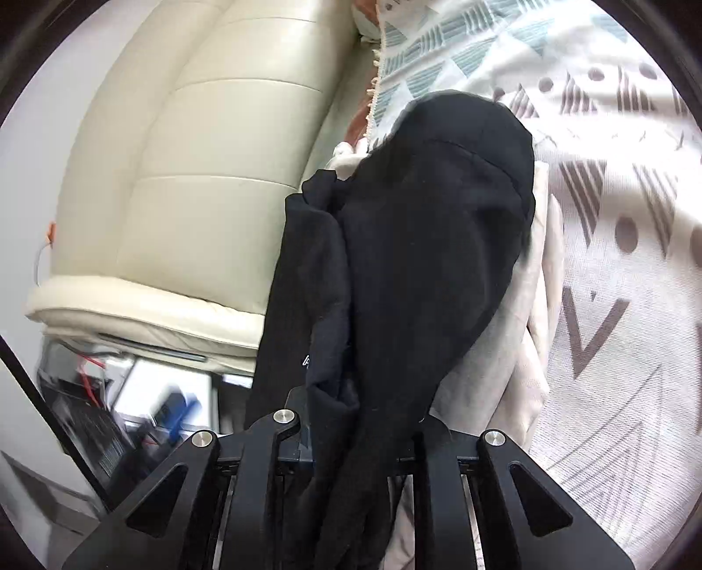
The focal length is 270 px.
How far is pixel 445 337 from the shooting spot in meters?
0.072

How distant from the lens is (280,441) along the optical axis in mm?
73

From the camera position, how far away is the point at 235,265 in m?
0.588

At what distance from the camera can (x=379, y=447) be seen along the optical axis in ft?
0.236

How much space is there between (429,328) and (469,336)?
12mm

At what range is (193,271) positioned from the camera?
0.564 metres

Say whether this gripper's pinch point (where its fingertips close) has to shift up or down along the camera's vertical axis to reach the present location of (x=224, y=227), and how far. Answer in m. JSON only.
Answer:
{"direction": "up", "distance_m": 0.186}

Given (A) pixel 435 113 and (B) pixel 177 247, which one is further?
(B) pixel 177 247

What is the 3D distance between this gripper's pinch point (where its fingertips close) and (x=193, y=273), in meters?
0.572

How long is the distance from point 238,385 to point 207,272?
28.4cm

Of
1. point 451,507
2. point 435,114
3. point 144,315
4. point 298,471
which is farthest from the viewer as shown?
point 144,315

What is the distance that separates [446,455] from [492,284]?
0.167ft

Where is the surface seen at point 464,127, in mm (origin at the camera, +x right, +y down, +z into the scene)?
(46, -65, 84)

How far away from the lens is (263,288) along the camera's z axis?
2.056ft

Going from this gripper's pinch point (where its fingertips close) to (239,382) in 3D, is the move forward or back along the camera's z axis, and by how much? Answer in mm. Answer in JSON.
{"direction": "forward", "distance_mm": 480}

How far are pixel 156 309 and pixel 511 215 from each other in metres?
0.661

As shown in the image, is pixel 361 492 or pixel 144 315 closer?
pixel 361 492

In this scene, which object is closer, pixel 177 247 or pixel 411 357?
pixel 411 357

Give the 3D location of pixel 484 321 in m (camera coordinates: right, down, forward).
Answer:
(0.038, 0.007, 0.070)

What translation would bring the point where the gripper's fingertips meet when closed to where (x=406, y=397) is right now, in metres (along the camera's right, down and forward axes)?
(0.016, -0.008, -0.057)

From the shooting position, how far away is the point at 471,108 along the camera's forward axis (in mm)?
83

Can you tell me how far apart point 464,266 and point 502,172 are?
0.127 feet

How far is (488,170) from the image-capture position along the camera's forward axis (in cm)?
7.6

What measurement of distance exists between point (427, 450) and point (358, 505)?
31 millimetres

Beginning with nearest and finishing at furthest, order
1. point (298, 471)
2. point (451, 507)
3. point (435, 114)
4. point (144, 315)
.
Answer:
point (451, 507), point (298, 471), point (435, 114), point (144, 315)

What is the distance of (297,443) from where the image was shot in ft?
0.242

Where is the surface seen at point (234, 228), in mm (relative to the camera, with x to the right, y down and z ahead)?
(-246, -148, 556)
